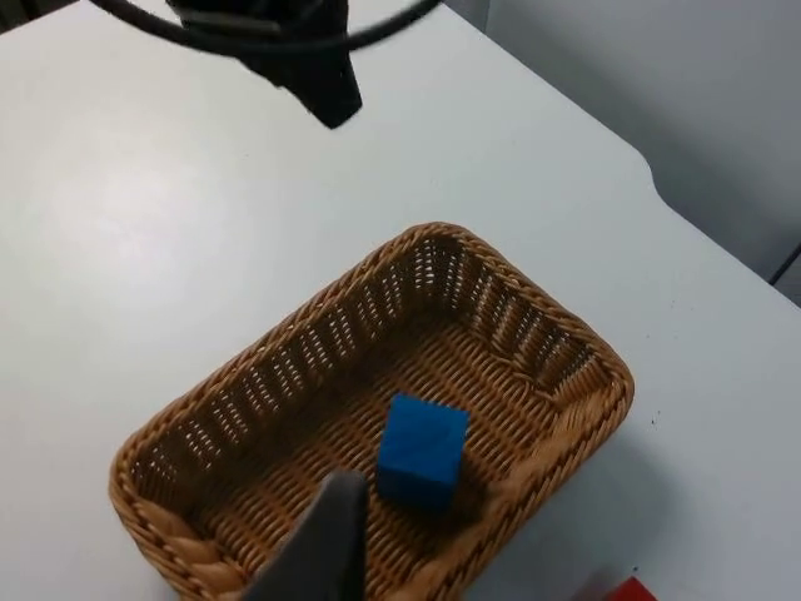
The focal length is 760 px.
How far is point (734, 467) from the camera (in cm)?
53.9
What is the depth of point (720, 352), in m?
0.59
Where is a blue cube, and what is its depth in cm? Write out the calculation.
Location: (422, 448)
Endpoints: (408, 504), (433, 402)
Size in the image = √((433 - 408)² + (504 - 402)²) = 105 px
Actual size ≈ 7.0 cm
Distance from the camera = focal length × actual size / size in the image = 760 × 7.0 / 105 = 50.7 cm
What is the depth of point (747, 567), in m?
0.50
